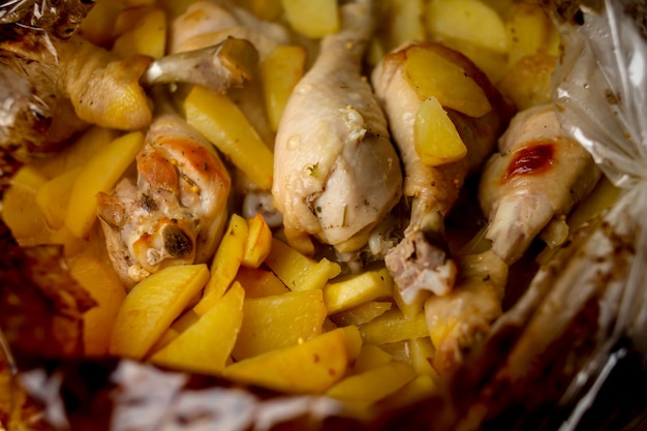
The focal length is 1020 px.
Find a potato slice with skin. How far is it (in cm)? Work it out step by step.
Pixel: (298, 365)
Edge pixels: (225, 376), (348, 356)
Size in the image = √((348 − 225)² + (376 − 356)²) = 125 px
Physical size ≈ 5.0 cm
Depth = focal length × physical size / size in the image = 1020 × 5.0 / 125 = 40.8 cm
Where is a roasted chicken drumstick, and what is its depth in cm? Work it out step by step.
Pixel: (431, 181)
Edge pixels: (425, 288), (439, 44)
Size in the image = √((439 − 425)² + (288 − 44)²) = 244 px
Physical size ≈ 11.3 cm
Depth = focal length × physical size / size in the image = 1020 × 11.3 / 244 = 47.2 cm
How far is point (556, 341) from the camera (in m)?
0.388
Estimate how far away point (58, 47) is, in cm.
50.6
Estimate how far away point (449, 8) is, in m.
0.574
